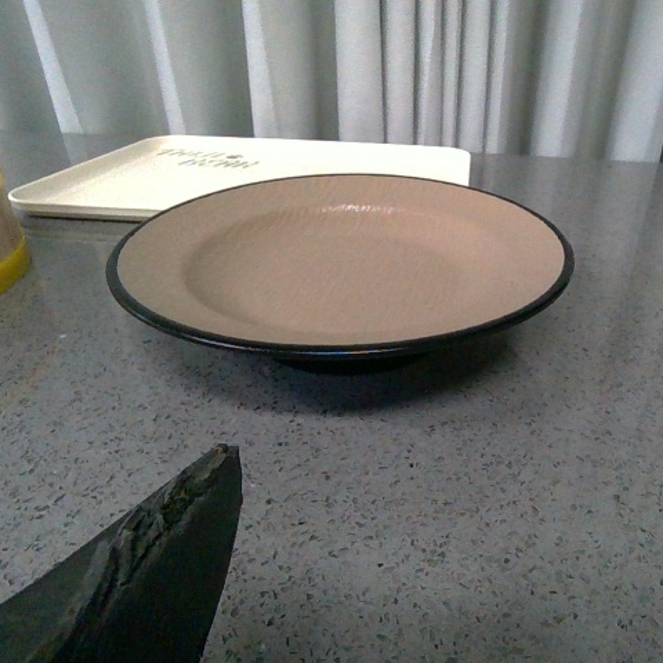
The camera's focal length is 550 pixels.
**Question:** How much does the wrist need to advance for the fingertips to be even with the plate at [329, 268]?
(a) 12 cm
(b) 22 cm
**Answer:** b

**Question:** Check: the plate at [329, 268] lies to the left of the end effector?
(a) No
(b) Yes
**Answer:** b

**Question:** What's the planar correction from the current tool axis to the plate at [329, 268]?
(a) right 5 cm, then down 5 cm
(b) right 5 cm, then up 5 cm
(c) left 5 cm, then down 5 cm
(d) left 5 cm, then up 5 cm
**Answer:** c

